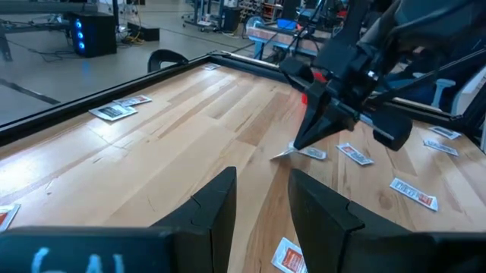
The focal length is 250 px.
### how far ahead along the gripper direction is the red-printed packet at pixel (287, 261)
The red-printed packet at pixel (287, 261): 8.7 centimetres.

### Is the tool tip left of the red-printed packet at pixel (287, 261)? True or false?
true

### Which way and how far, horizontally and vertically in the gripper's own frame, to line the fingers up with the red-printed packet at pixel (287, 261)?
Move the gripper 3.1 centimetres to the right and 13.7 centimetres down.

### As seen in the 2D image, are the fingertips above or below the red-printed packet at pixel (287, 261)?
In the 2D image, the fingertips are above the red-printed packet at pixel (287, 261).

